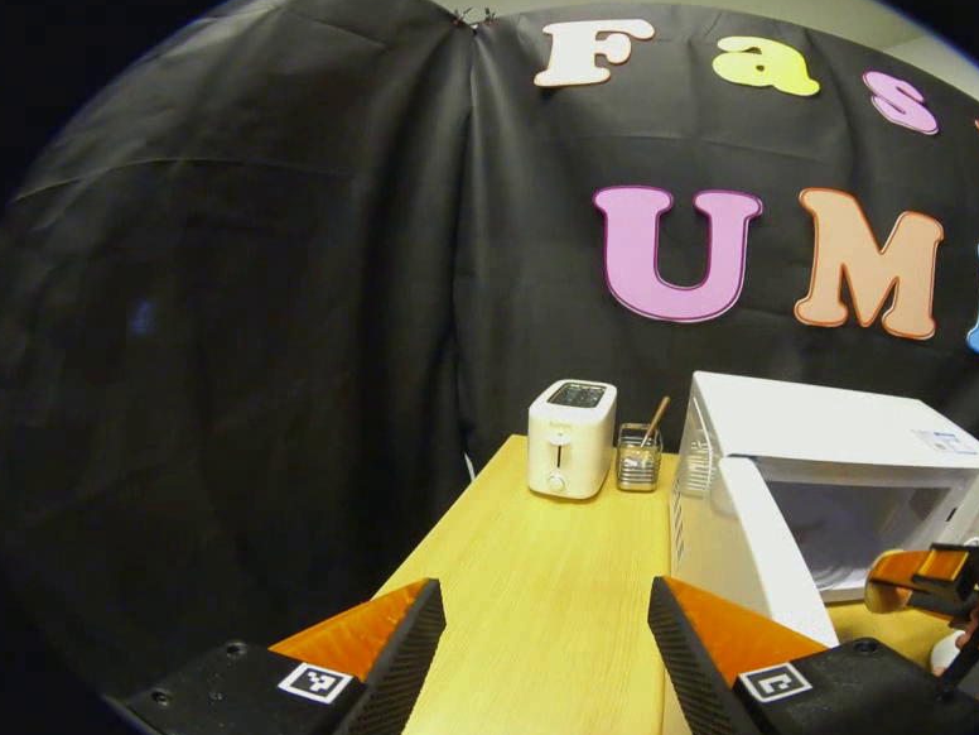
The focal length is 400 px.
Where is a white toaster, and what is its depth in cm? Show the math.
Position in the image: (575, 407)
Edges: (527, 436), (613, 441)
Span in the image = √((613 - 527)² + (441 - 436)²) = 86 px
True span ≈ 13.1 cm
Distance from the camera = focal length × true span / span in the image = 400 × 13.1 / 86 = 60.9 cm
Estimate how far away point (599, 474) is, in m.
0.624
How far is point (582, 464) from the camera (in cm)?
59.7
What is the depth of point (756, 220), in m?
0.592
